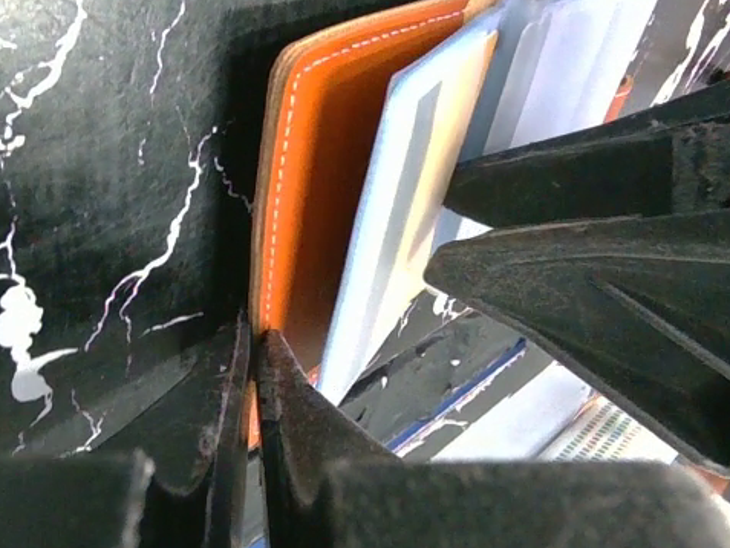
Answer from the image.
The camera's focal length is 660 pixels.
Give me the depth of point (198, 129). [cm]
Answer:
Roughly 11.2 cm from the viewpoint.
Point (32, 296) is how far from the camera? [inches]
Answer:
4.1 in.
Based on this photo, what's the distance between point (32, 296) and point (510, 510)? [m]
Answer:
Looks like 0.094 m.
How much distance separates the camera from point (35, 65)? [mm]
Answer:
82 mm.
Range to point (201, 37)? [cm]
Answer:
That's 10.1 cm.
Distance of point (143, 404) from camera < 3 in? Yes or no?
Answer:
no
